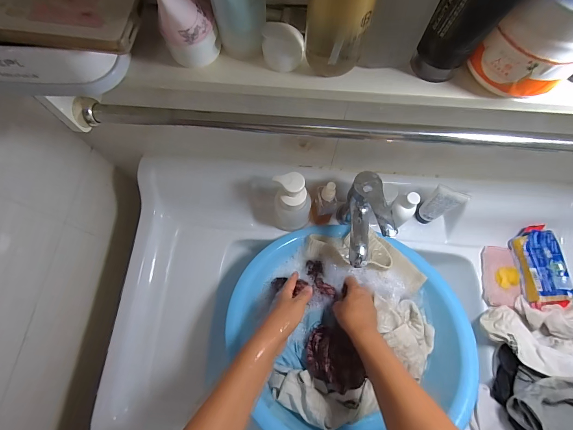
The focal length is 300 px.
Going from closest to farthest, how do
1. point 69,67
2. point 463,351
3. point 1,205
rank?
1. point 69,67
2. point 1,205
3. point 463,351

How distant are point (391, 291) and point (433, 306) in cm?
7.3

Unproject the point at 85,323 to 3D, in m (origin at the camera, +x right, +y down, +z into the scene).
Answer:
(-0.396, 0.213, 0.593)

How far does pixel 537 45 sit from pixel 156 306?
599 millimetres

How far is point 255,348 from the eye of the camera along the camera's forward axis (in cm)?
38.3

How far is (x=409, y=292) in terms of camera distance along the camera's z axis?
0.541m

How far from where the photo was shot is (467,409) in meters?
0.406

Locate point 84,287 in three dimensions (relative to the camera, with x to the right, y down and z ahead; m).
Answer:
(-0.390, 0.140, 0.582)

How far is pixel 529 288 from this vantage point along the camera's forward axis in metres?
0.537

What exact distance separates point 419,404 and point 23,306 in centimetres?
55.2

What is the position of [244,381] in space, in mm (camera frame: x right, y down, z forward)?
(-50, 200, 360)

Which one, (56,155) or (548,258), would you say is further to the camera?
(548,258)

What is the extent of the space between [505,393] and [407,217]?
31.9 cm

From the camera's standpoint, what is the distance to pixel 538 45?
18.6cm

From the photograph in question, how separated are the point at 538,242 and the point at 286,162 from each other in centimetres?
48.6

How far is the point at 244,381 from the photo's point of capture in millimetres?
361

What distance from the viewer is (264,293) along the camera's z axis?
0.538 m

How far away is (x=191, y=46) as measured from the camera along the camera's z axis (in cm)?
22.0

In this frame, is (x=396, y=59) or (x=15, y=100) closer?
(x=396, y=59)

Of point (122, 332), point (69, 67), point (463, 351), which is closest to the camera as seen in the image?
point (69, 67)

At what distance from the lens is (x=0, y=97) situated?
0.380 meters

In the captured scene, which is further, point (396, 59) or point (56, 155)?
point (56, 155)

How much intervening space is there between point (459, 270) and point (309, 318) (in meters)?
0.319
